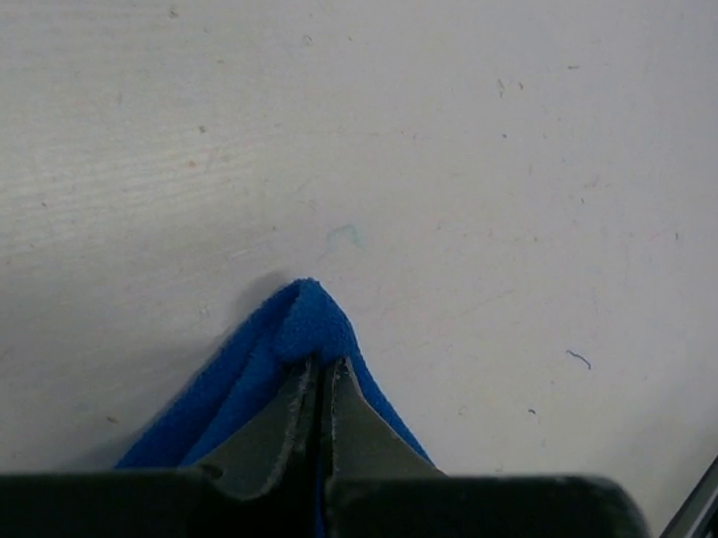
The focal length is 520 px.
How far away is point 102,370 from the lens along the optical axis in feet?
0.40

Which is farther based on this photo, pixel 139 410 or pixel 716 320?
pixel 716 320

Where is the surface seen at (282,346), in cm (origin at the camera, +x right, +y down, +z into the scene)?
(-2.1, 2.1, 13.9)

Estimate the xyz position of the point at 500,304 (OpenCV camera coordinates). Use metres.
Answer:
(0.059, 0.015, 0.216)

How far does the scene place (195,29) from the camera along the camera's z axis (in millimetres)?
141

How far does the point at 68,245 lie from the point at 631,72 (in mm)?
304

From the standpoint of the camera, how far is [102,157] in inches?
4.93

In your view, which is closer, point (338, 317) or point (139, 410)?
point (139, 410)

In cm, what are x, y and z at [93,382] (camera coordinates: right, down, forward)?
(-6.4, 2.7, 12.2)

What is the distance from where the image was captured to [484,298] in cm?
21.0

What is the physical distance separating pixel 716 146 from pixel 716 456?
0.22m

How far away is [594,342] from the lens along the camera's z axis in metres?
0.26

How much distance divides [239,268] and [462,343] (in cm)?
9.8

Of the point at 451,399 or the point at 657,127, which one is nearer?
the point at 451,399

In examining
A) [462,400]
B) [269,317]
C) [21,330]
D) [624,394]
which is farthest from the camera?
[624,394]

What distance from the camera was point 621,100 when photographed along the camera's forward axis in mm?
288

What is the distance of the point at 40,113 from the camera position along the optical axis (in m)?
0.12

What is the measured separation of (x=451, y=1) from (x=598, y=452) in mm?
225

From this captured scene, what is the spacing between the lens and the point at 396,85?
18.5cm

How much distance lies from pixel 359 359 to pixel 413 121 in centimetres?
8.9

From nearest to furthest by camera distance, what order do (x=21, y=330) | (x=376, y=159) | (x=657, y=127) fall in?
1. (x=21, y=330)
2. (x=376, y=159)
3. (x=657, y=127)

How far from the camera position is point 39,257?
11.6 centimetres

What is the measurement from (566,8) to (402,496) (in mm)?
283
